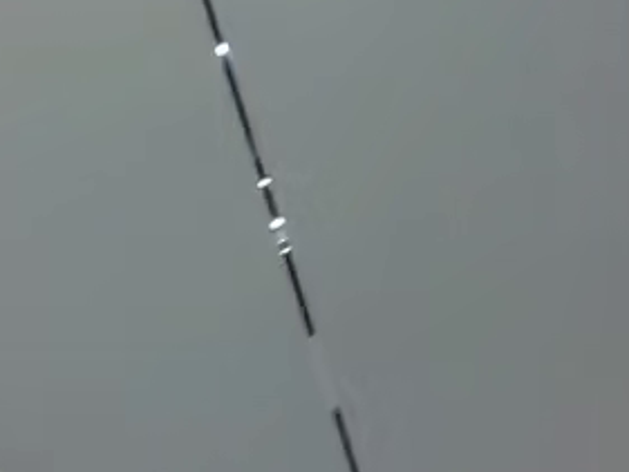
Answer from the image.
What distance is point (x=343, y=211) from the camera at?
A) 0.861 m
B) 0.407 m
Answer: A
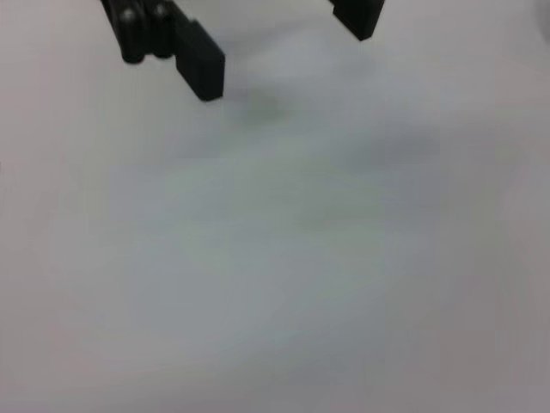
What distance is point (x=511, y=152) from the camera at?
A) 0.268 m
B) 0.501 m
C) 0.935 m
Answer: A
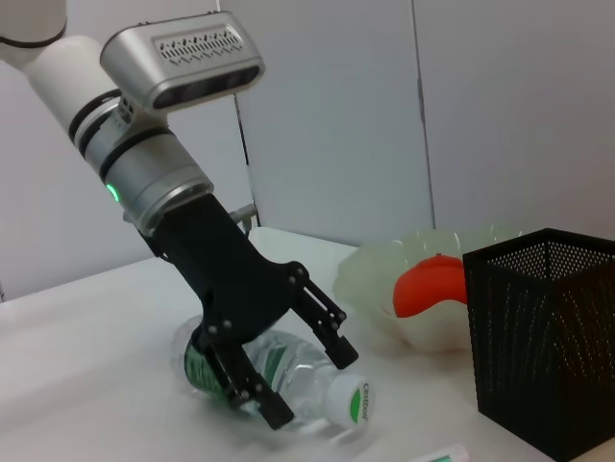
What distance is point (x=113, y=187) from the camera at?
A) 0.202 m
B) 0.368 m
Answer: B
